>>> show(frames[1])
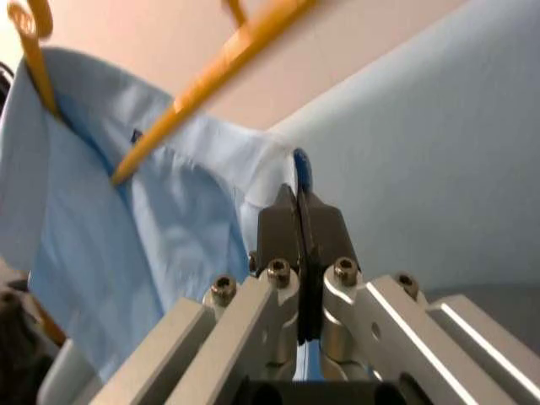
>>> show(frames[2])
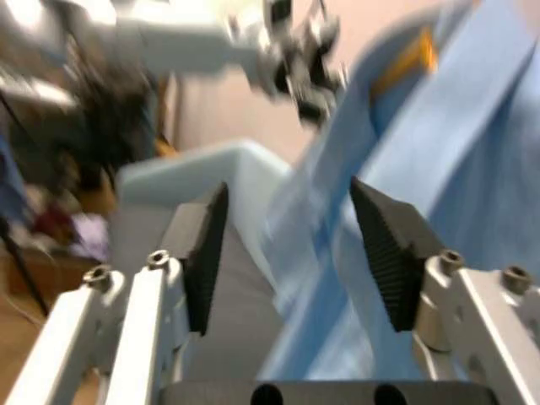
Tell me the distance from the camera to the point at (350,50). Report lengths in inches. About 38.2 in
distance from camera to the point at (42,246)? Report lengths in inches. About 51.7 in
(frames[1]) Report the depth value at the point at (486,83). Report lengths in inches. About 16.5 in
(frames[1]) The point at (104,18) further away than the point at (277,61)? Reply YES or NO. YES
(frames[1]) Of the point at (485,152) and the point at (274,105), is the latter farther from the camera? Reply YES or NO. YES
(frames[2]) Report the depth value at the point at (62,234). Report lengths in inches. About 54.9 in
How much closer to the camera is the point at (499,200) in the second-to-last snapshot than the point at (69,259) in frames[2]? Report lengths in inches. 32.8 in
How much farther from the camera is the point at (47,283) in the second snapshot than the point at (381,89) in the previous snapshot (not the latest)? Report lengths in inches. 29.8 in
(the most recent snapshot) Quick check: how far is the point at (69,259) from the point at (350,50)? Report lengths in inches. About 56.0 in
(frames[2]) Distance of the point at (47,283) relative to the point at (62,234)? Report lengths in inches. About 7.9 in
